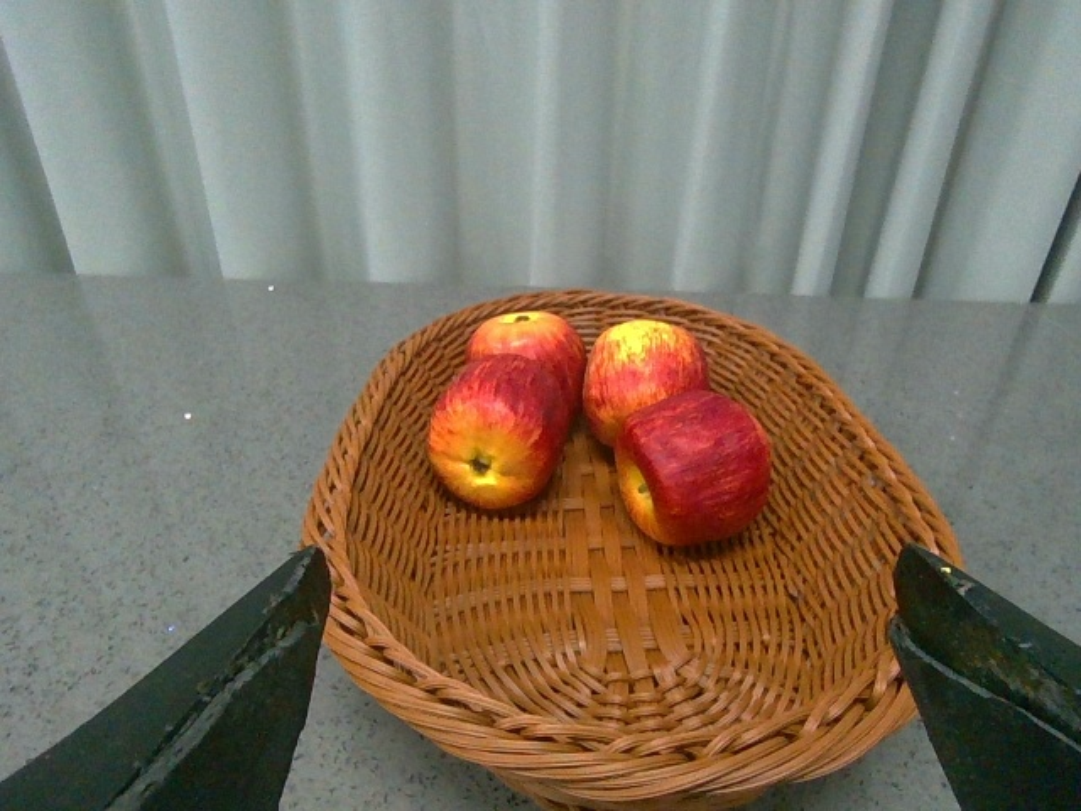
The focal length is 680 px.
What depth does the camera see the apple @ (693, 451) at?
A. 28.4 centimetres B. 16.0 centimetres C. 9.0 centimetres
A
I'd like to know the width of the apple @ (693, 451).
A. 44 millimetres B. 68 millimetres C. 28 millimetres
B
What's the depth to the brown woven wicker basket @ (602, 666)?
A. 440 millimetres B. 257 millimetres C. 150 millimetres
B
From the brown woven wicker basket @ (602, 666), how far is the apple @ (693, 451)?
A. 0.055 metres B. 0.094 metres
B
